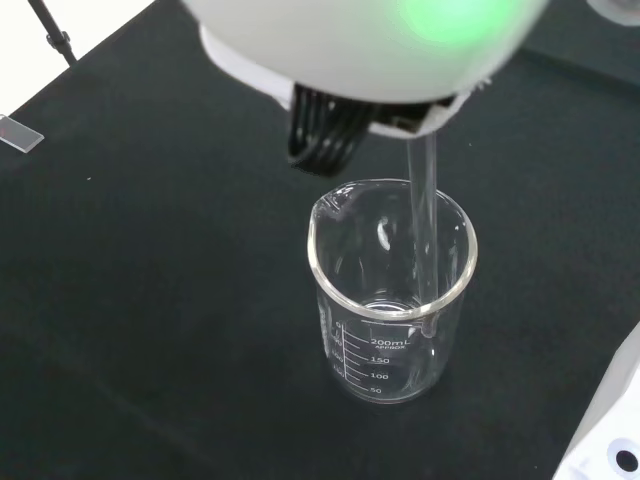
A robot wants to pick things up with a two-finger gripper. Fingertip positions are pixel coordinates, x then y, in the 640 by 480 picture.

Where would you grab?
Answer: [[289, 269], [492, 283]]

